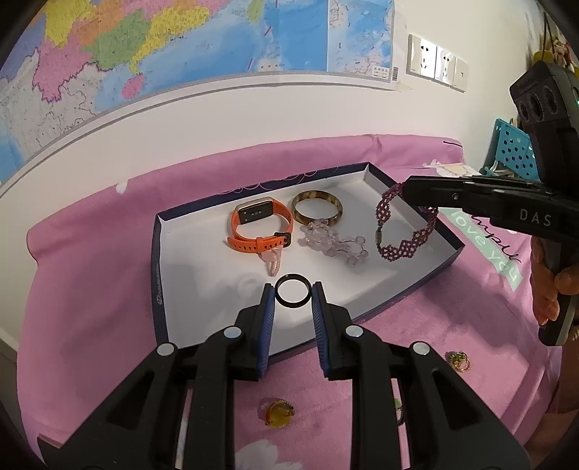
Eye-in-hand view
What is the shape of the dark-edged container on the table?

Rectangular

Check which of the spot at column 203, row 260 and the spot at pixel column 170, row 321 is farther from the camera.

The spot at column 203, row 260.

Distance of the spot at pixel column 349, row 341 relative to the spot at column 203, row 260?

0.176 metres.

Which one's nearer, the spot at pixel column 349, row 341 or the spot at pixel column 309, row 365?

The spot at pixel column 349, row 341.

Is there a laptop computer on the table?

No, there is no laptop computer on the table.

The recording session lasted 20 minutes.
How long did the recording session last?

20 minutes

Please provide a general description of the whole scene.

A pink-covered table stands against a white wall, with part of a colourful map displayed above it. A shallow container with a white interior holds several small items, including an orange band. Black gripper parts are visible at the bottom, and another black device and a hand appear on the right.

